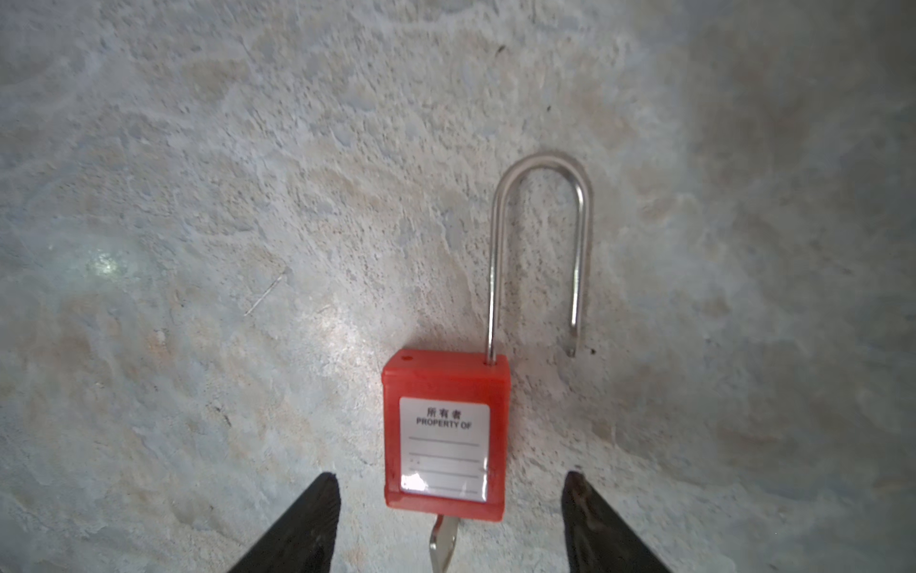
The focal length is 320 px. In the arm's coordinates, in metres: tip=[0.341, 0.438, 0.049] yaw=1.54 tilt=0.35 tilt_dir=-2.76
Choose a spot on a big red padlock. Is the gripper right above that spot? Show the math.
Big red padlock: at (446, 390)
Going straight down, the gripper lands at: (440, 480)
Offset right in the image ≈ 0.002 m
Offset up in the image ≈ 0.027 m
Image right, in the arm's axes = (cos(yaw), sin(yaw)) = (cos(1.54), sin(1.54)) = (0.031, 1.000)
Image up, in the arm's axes = (-sin(yaw), cos(yaw)) = (-1.000, 0.031)
Move = offset right × image right + offset up × image up = 0.002 × (0.031, 1.000) + 0.027 × (-1.000, 0.031) = (-0.027, 0.003) m
New position = tip + move = (0.341, 0.438) + (-0.027, 0.003) = (0.314, 0.441) m
Distance to move = √((-0.027)² + 0.003²) = 0.027 m
Lined up (within 0.02 m)? 0.027 ≥ 0.02, so no
